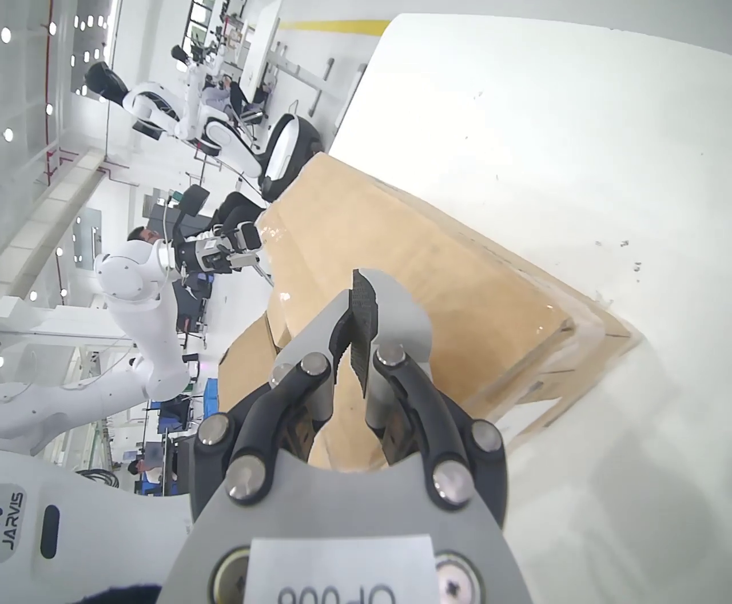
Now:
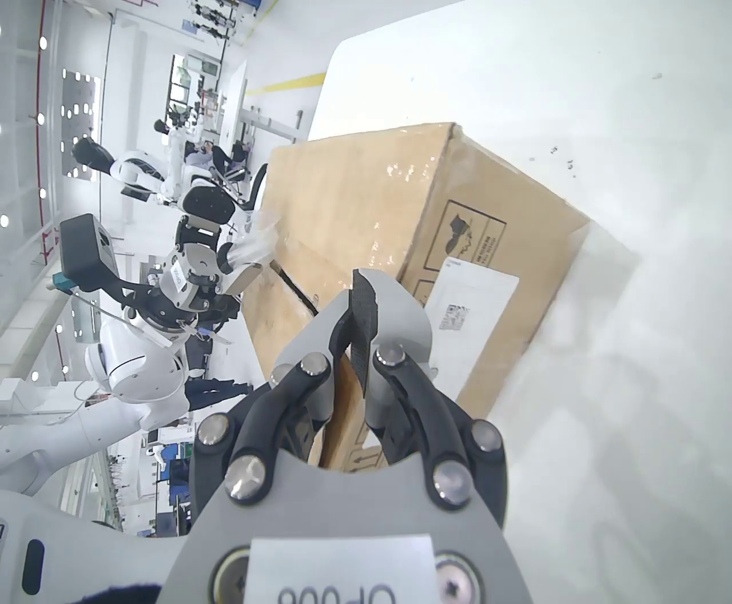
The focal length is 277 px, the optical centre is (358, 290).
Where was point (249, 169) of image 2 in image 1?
[267, 112]
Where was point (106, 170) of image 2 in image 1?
[119, 101]
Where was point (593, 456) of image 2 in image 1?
[579, 536]
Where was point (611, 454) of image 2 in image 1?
[595, 540]
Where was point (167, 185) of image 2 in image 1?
[181, 126]
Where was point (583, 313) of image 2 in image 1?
[607, 417]
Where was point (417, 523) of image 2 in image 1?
on the gripper
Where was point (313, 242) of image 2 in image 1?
hidden
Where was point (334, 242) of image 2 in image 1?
hidden
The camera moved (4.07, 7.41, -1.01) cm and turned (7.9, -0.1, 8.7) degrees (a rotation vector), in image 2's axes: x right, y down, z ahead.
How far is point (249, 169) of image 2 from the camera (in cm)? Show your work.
Match in image 1: (267, 112)
Lens distortion: small
Without the rotation = (267, 112) rotated by (-7.9, 0.1, -8.7) degrees = (253, 176)
Disparity in y = 176 - 169 = 7 px, too small to triangulate
Estimated depth ≈ 378.5 cm
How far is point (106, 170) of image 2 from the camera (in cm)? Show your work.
Match in image 1: (119, 101)
Lens distortion: too large to triangulate
Estimated depth ≈ 168.5 cm
